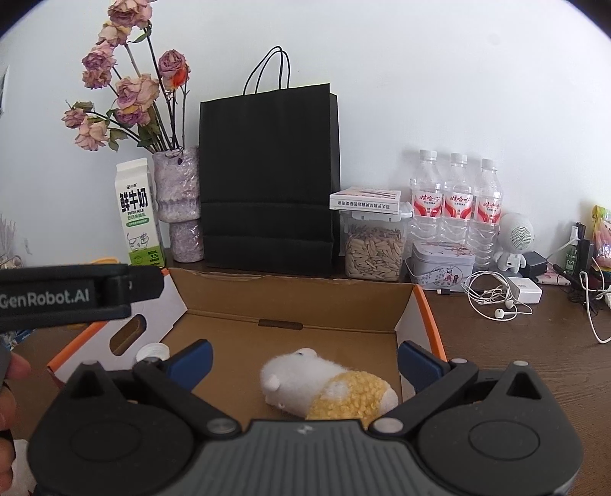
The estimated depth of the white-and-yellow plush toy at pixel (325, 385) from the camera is 19.8 cm.
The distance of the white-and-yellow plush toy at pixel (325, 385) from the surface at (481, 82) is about 58.8 cm.
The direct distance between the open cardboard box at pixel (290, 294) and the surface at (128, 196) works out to 39.2 cm.
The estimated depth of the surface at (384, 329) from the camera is 33.4 cm.
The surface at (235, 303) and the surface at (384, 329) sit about 19.2 cm from each other.
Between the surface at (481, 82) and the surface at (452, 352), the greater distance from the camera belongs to the surface at (481, 82).
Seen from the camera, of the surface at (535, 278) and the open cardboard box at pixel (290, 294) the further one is the surface at (535, 278).
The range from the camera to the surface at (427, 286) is 43.3 cm.
